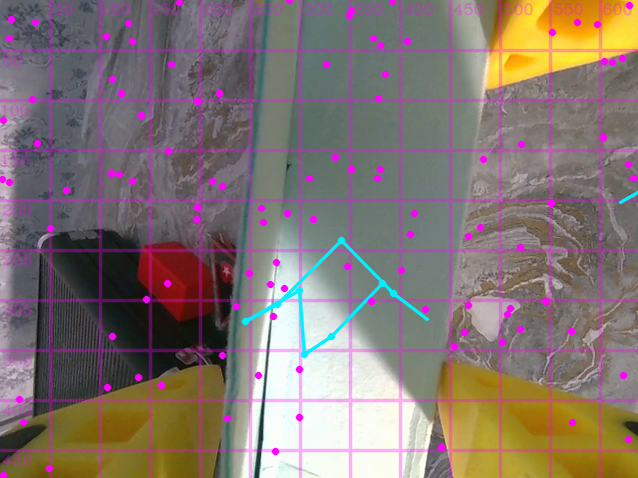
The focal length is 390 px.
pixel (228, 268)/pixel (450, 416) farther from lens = pixel (228, 268)
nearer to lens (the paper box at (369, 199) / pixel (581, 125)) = paper box at (369, 199)
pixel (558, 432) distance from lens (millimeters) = 69
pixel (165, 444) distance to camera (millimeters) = 63
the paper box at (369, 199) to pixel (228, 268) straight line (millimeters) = 197
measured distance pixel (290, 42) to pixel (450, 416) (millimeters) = 83
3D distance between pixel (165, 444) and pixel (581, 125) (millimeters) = 159
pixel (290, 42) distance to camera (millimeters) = 70
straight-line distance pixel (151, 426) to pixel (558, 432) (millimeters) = 71
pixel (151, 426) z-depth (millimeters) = 64
